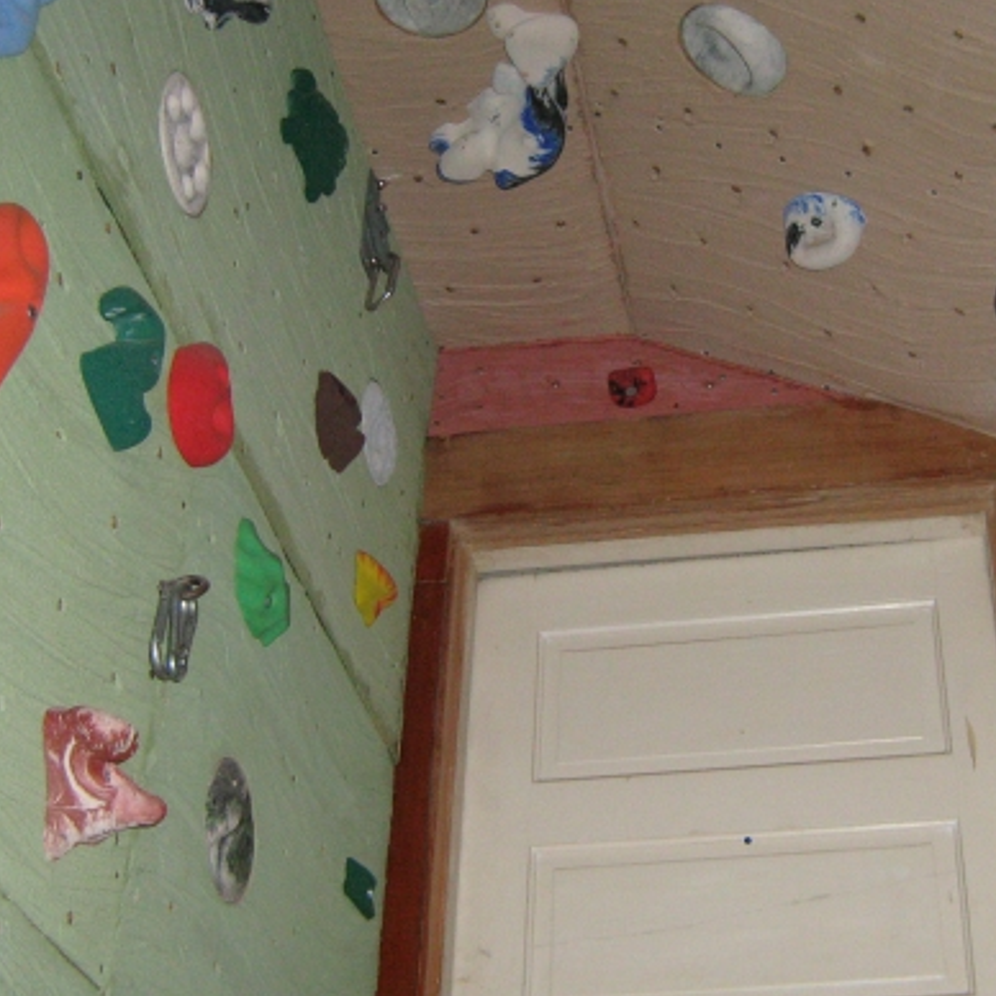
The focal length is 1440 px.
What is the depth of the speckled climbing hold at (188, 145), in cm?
150.4
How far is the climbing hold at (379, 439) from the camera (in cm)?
208.8
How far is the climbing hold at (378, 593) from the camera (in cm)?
199.2
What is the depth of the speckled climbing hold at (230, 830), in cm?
149.7
